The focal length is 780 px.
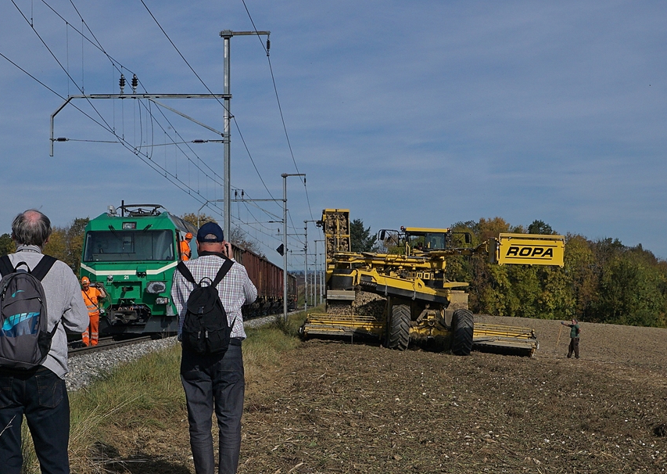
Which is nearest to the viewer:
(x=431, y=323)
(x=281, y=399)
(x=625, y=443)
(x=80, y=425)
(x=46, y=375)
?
(x=46, y=375)

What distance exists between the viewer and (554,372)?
49.7 ft

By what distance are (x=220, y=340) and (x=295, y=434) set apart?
8.73ft

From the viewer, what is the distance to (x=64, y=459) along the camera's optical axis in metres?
4.25

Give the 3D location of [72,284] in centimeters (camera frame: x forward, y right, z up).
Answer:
(425, -143, -26)

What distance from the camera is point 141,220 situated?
2105cm

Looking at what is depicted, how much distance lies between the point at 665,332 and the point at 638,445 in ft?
182

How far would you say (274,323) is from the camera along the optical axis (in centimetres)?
2884

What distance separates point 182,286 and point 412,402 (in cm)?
508

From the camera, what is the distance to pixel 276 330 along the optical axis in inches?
961

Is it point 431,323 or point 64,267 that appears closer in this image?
point 64,267

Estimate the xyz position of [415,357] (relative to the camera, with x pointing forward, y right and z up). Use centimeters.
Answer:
(1714, 180, -264)

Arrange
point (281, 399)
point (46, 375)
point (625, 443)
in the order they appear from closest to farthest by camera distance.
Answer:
point (46, 375), point (625, 443), point (281, 399)

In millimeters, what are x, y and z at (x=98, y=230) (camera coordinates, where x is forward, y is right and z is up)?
(20983, -6328, 176)

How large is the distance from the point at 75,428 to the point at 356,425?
3065mm

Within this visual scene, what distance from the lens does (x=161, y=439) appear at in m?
7.43

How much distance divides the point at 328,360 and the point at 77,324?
11617mm

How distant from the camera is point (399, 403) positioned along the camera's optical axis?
965 cm

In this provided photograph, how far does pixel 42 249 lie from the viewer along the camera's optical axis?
4.32 meters

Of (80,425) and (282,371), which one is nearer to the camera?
(80,425)

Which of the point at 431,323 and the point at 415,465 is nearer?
the point at 415,465

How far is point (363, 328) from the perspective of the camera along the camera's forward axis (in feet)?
66.6

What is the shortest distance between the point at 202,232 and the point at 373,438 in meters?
2.99
